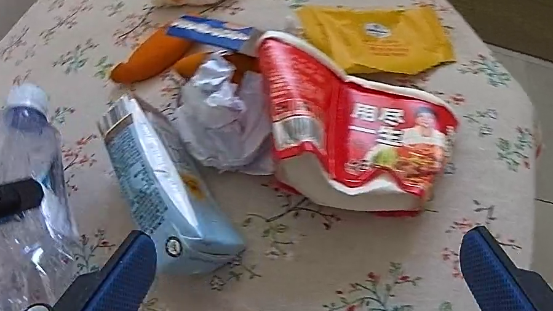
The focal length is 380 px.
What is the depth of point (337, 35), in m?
0.284
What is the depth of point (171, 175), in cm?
19.5
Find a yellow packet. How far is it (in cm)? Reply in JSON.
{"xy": [377, 39], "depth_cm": 30.1}
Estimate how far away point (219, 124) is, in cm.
20.7
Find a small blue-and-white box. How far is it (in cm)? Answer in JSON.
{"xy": [211, 33], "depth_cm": 23.0}
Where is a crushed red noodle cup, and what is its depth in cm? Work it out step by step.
Pixel: (353, 129)
Endpoints: (266, 103), (438, 176)
Size in pixels = √((438 − 266)² + (176 − 103)²) = 187 px
Real size ≈ 10.6 cm
Depth = focal length × real size ÷ size in pixels = 380 × 10.6 ÷ 187 = 21.5 cm
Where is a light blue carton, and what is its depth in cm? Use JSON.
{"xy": [168, 178], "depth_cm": 19.4}
